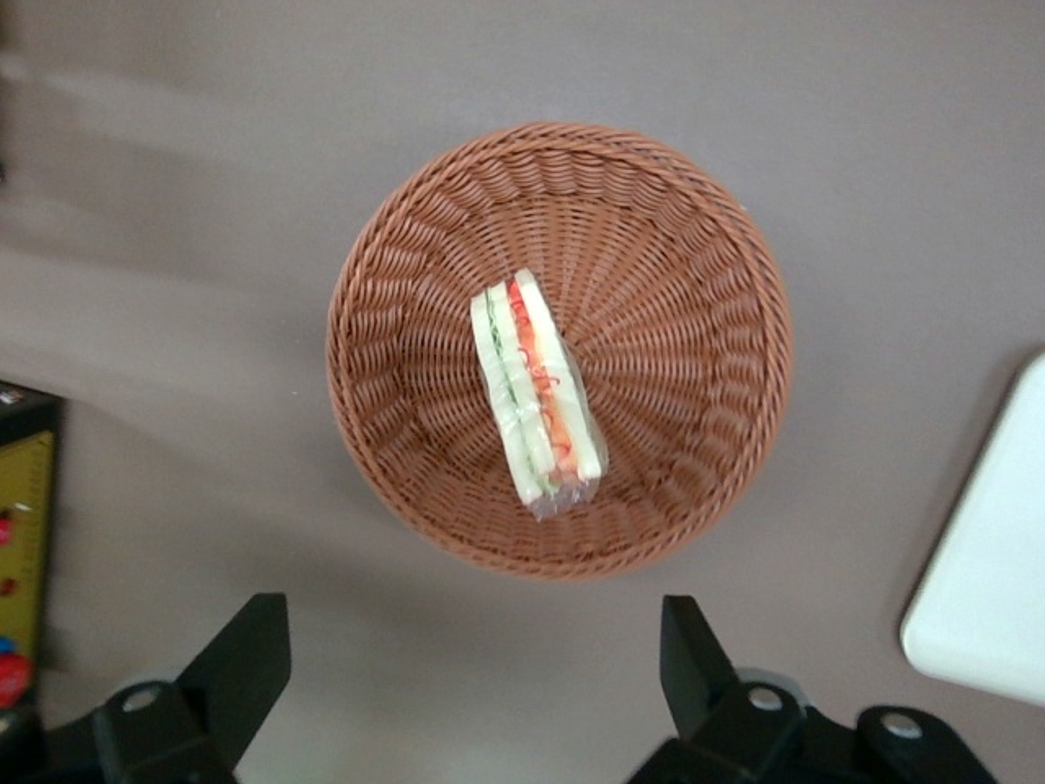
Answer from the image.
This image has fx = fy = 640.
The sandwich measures 2.1 inches across.
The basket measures 11.4 inches across.
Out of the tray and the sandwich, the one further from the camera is the tray.
